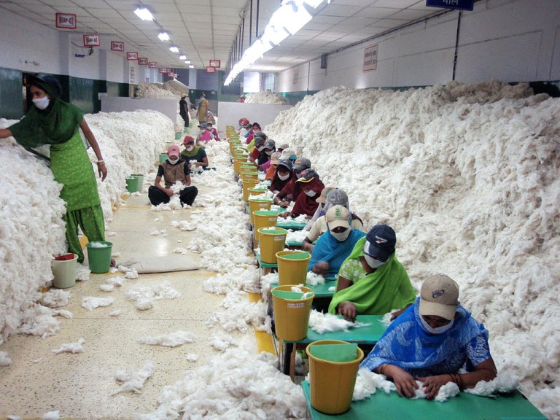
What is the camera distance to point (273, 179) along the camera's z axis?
781 cm

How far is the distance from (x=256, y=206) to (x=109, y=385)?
3.01 m

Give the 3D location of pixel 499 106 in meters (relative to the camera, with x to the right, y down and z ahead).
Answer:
(2.37, -1.11, 5.00)

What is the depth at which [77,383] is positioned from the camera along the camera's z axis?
308cm

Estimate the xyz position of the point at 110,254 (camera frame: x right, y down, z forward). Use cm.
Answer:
(-186, 48, 507)

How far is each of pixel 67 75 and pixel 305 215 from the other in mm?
11380

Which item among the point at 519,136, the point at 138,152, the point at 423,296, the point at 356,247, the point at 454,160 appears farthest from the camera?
the point at 138,152

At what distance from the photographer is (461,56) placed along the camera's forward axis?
283 inches

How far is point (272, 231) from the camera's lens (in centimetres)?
407

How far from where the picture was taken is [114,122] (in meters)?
11.1

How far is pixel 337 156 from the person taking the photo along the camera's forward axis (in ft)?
27.6

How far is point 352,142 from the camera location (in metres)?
8.84

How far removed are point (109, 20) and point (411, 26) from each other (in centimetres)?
778

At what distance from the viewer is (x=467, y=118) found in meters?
5.36

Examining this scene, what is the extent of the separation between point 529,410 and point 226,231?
490 cm

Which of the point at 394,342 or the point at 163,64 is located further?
the point at 163,64

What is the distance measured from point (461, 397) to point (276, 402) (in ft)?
3.06

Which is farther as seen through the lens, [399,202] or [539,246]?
[399,202]

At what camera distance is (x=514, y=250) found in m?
3.62

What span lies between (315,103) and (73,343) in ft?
32.7

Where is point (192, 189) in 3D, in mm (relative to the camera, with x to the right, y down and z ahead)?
(-1572, -362, 8344)

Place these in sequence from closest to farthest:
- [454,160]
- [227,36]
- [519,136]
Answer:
[519,136] → [454,160] → [227,36]

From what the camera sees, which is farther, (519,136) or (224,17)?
(224,17)
